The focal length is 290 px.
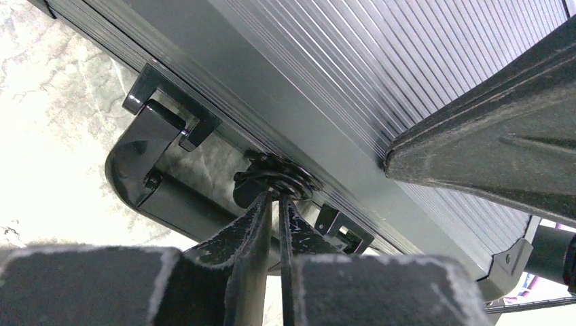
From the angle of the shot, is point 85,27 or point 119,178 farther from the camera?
point 119,178

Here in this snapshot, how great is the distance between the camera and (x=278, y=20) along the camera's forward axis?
0.277 feet

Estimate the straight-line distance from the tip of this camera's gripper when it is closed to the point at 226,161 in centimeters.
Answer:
5.1

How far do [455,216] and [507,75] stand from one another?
0.273ft

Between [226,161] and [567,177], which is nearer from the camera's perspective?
[567,177]

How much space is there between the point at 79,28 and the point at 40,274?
13.4 centimetres

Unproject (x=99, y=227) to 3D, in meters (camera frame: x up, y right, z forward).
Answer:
(-0.033, -0.098, 0.152)

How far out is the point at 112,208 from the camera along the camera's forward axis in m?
0.154

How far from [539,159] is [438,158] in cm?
2.7

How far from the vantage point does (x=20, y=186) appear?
0.134 metres

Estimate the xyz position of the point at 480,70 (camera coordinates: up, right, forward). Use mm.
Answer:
(48, 99, 149)

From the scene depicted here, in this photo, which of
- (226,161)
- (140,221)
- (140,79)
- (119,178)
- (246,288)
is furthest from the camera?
(226,161)

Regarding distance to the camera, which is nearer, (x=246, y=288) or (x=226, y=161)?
(x=246, y=288)

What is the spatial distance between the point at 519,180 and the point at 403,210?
0.046 m

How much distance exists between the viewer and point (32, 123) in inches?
5.30

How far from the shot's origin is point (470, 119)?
8.4 cm

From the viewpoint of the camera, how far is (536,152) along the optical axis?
8.3 cm

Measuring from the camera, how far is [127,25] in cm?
8.7

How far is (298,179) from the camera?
0.448ft

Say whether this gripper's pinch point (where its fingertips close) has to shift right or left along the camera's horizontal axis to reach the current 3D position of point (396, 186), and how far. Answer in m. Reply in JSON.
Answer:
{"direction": "right", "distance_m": 0.051}

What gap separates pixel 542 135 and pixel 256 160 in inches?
4.23

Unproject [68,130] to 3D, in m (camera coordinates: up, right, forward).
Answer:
(0.017, -0.107, 0.142)

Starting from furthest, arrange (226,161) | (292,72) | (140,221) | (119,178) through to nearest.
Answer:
(226,161), (140,221), (119,178), (292,72)

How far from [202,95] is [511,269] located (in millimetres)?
206

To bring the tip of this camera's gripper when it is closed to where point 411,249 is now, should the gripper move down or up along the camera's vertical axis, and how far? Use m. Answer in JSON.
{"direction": "down", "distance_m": 0.028}

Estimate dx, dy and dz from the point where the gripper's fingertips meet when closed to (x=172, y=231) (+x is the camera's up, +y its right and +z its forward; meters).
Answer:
(-0.022, -0.061, 0.021)

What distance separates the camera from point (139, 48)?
3.89 inches
